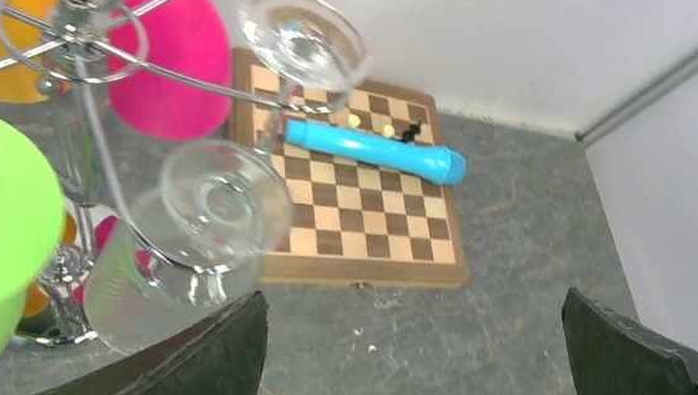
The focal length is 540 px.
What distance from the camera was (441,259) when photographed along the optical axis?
0.67 meters

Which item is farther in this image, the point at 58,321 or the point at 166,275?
the point at 58,321

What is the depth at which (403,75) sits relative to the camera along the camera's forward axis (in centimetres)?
77.5

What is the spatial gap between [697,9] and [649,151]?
0.24m

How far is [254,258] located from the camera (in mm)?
232

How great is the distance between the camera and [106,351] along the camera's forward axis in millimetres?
499

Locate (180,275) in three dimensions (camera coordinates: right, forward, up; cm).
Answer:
(-7.0, 23.9, -3.4)

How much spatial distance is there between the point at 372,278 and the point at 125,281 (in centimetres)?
39.1

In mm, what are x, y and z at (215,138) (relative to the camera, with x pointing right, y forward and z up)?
(-146, 636, 65)

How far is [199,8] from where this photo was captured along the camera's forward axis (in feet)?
1.19

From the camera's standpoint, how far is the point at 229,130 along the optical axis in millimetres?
643

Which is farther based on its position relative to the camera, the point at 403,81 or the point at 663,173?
the point at 663,173

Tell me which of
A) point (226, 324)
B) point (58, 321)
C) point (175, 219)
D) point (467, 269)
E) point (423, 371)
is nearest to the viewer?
point (226, 324)

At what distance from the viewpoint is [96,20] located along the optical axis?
0.836 ft

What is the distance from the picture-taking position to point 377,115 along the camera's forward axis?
28.86 inches

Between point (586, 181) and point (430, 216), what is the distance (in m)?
0.39

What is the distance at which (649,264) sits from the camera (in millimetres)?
862

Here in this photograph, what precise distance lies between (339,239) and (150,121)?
0.27 meters

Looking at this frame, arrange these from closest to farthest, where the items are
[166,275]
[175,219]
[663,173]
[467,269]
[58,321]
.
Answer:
[175,219] < [166,275] < [58,321] < [467,269] < [663,173]

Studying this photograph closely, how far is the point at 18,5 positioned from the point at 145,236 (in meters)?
0.18

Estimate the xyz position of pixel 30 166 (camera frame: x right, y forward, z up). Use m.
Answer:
(-0.111, 0.208, 0.010)

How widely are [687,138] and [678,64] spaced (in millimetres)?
120

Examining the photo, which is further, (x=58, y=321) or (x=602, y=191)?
(x=602, y=191)
